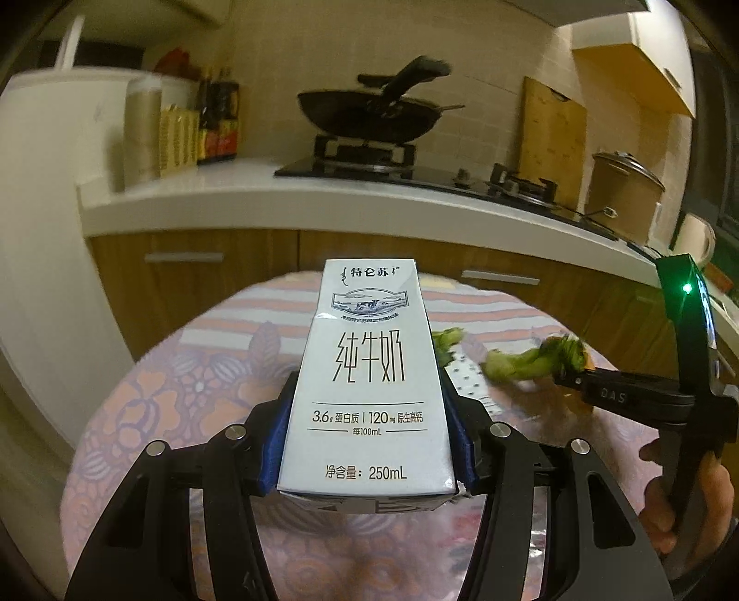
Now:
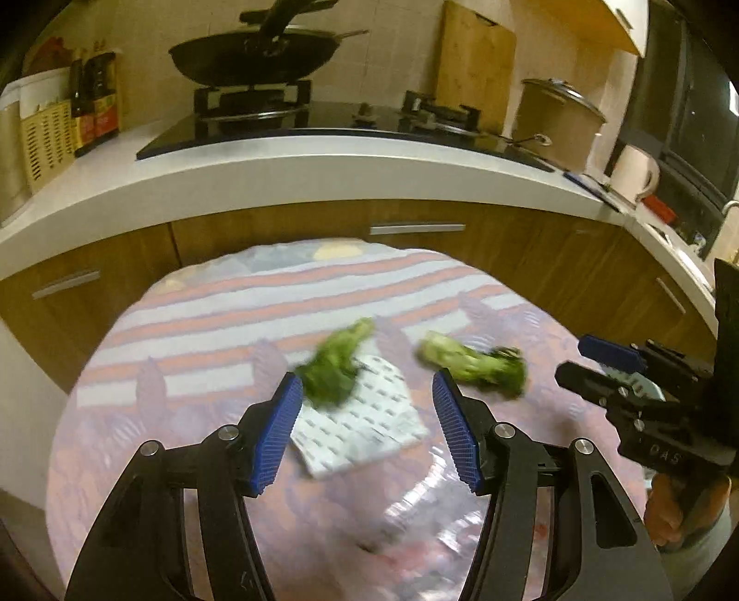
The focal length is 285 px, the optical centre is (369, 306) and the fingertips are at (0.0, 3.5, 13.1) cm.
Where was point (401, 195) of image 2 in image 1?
[489, 245]
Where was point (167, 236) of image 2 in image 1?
[294, 244]
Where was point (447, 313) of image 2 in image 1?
[521, 339]
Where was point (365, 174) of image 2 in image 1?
[464, 223]
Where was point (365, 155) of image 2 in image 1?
[465, 208]
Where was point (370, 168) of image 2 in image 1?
[465, 218]
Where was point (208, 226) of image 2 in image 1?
[331, 244]
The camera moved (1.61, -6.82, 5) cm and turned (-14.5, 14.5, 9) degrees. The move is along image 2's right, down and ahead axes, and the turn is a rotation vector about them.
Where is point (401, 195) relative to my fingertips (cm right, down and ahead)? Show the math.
Match in image 1: (489, 245)
Lens distortion: small
Corrected for the turn = (489, 245) rotated by (14.5, -14.5, -9) degrees = (401, 157)
Shift in y = 157 - 195 = -38 px
Pixels from centre = 157 - 306 = -149 px
Depth = (focal length × move down - pixels from centre × move ahead) / shift = (285 × (-6.82) - (-149) × 5) / (-38) = (-1943.7 - (-745)) / (-38) = -1198.7 / (-38) = 31.5 cm
Right of the camera ≈ 3.8 cm
Down from the camera ≈ -13.0 cm
From the fingertips = (right, down, depth) - fingertips = (3.8, -13.0, 31.5) - (0.0, 3.5, 13.1) = (3.8, -16.5, 18.4) cm
If I closed now, would that point be between the fingertips? no
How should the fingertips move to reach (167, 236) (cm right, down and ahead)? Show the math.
Match in image 1: (294, 244)
Lens distortion: too large to triangulate
Estimated depth ≈ 24.2 cm
Right of the camera ≈ -21.7 cm
Down from the camera ≈ -7.5 cm
From the fingertips = (right, down, depth) - fingertips = (-21.7, -7.5, 24.2) - (0.0, 3.5, 13.1) = (-21.7, -11.0, 11.1) cm
If I closed now, would that point be between the fingertips? no
